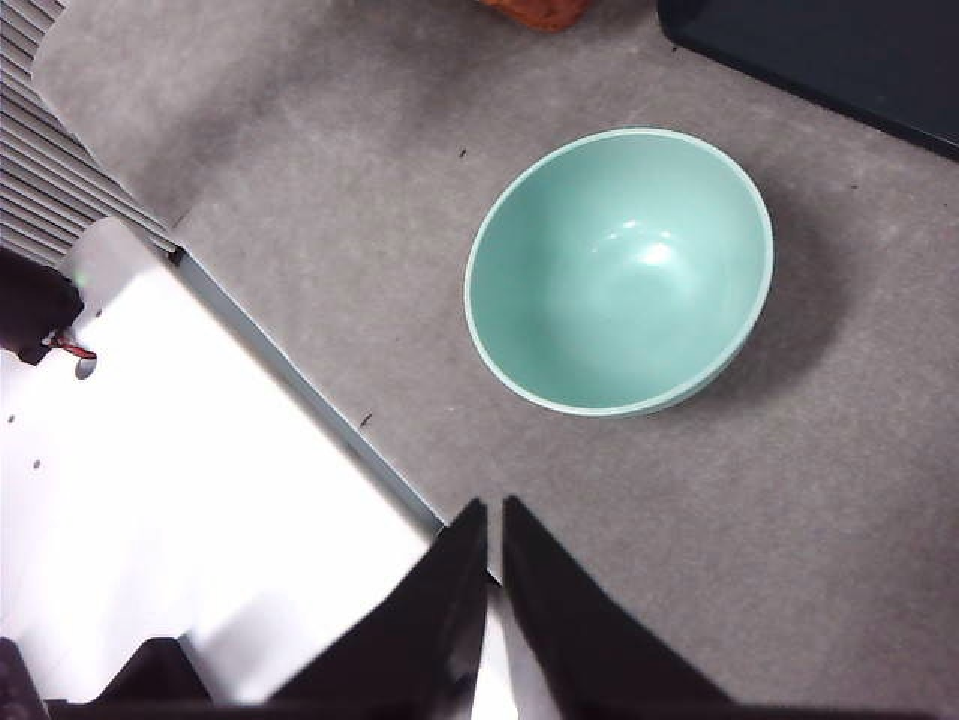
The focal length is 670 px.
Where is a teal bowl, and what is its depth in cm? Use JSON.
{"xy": [621, 261], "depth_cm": 31.2}
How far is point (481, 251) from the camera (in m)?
0.285
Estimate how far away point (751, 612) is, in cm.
25.2
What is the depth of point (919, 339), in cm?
25.9
